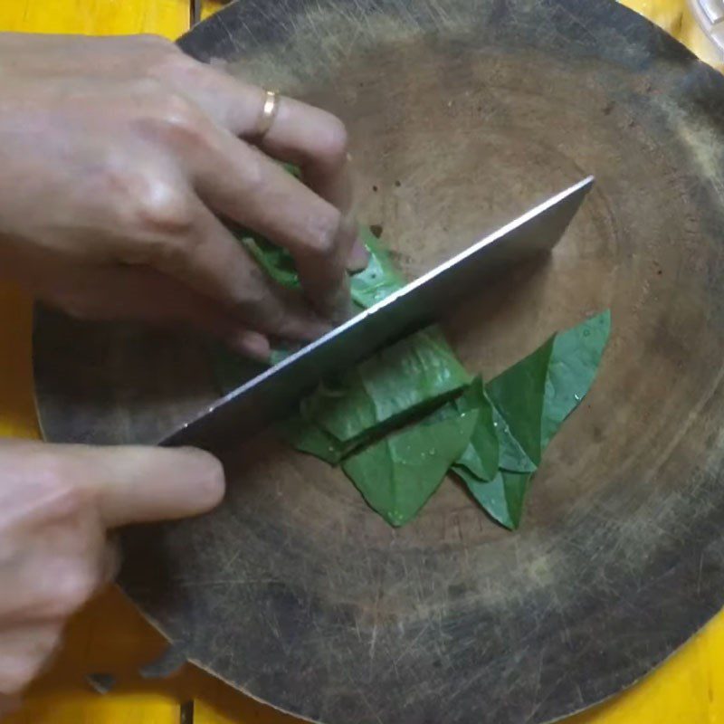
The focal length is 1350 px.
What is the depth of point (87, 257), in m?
0.471
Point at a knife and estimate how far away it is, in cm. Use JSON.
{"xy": [381, 325], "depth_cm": 52.6}
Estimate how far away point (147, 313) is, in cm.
53.2
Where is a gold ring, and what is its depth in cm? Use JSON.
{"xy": [267, 113], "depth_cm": 47.8}
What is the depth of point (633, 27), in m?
0.576
